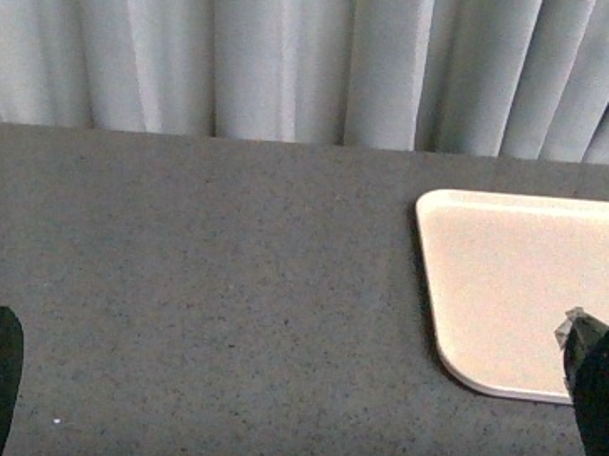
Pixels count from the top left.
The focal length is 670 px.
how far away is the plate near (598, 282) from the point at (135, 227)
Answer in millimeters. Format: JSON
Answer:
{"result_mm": 359}
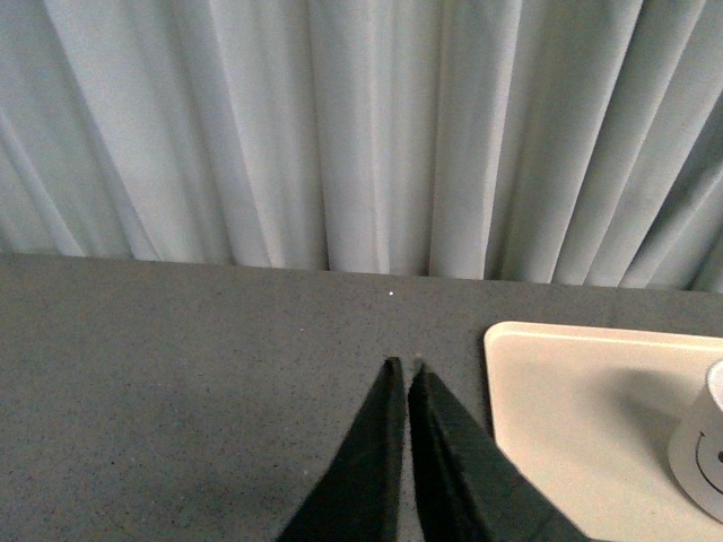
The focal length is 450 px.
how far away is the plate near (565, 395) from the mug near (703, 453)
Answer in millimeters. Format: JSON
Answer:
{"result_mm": 117}
